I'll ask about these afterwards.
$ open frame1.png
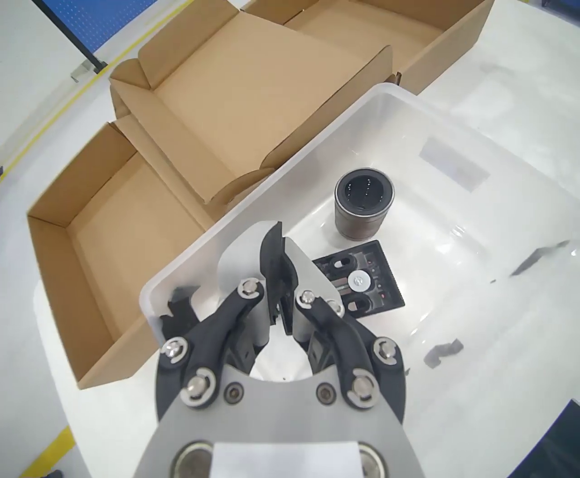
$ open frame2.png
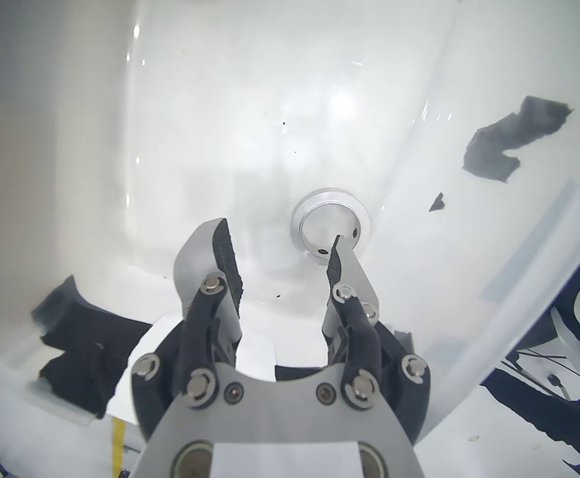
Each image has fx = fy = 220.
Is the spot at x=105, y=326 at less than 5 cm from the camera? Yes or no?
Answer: no
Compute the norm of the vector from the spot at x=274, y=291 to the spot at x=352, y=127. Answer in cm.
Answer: 12.7 cm
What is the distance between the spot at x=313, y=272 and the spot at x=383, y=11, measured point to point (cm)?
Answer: 15.9 cm
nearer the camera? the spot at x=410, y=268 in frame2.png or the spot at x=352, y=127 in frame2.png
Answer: the spot at x=352, y=127 in frame2.png
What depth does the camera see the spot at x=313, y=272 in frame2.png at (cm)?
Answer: 16.6 cm
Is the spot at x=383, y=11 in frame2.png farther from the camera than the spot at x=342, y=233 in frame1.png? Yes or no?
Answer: no
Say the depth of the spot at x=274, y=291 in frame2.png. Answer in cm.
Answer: 17.4 cm
